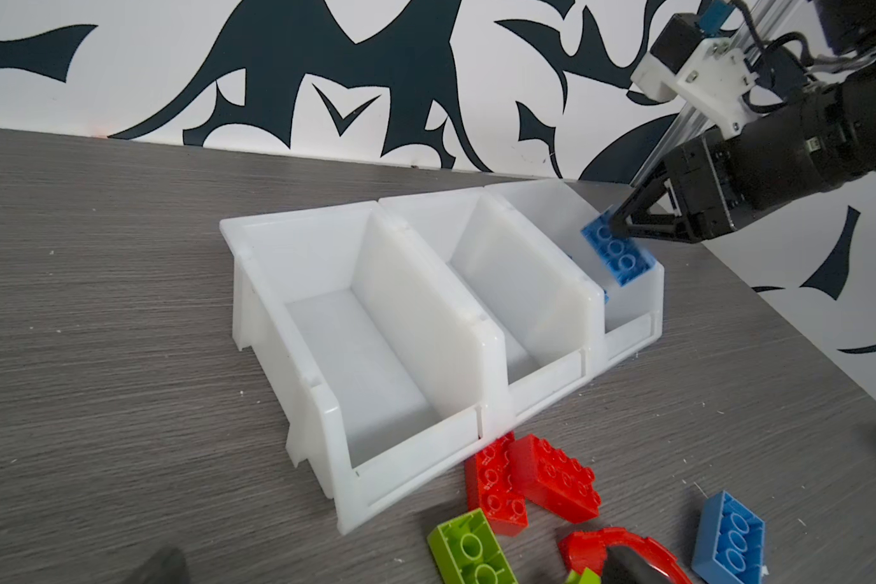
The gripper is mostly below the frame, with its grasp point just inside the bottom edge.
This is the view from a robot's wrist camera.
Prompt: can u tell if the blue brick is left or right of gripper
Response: right

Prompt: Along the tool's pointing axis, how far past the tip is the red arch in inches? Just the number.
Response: 4.8

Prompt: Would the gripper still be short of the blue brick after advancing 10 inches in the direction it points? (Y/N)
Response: N

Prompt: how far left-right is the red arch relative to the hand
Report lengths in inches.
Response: right: 5.1

